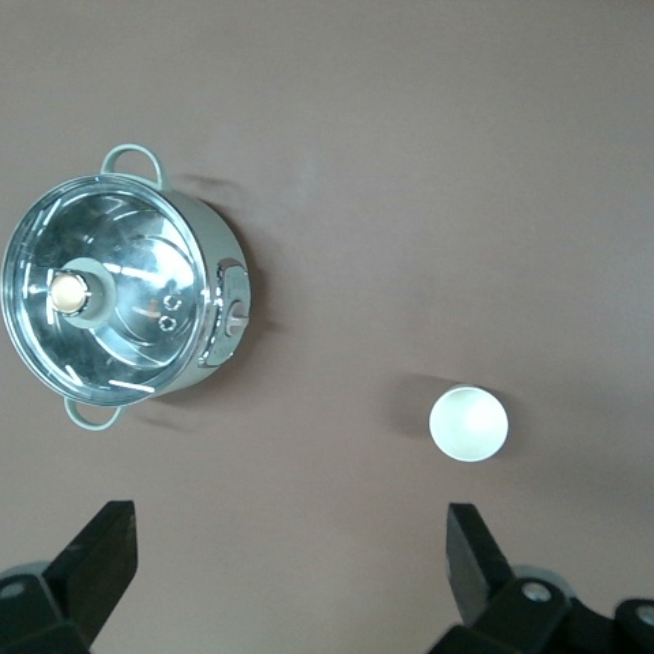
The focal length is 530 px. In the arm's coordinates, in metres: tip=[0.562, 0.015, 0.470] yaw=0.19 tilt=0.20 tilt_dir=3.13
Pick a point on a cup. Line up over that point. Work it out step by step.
Cup: at (466, 418)
Where the gripper would land: (394, 365)
Offset right in the image ≈ 0.079 m
Offset up in the image ≈ -0.049 m
Image right, in the arm's axes = (cos(yaw), sin(yaw)) = (cos(0.19), sin(0.19)) = (0.982, 0.189)
Image up, in the arm's axes = (-sin(yaw), cos(yaw)) = (-0.189, 0.982)
Move = offset right * image right + offset up * image up = 0.079 * (0.982, 0.189) + (-0.049) * (-0.189, 0.982) = (0.087, -0.033) m
Goal = tip + move = (0.562, 0.015) + (0.087, -0.033) = (0.649, -0.018) m
Length of the move = sqrt(0.087^2 + (-0.033)^2) = 0.093 m
Lined up to begin with (within 0.02 m)? 0.093 >= 0.02, so no
